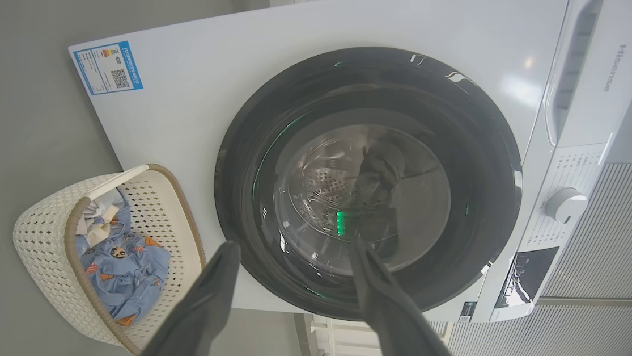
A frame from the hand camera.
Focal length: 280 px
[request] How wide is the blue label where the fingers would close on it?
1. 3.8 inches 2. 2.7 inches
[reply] 2
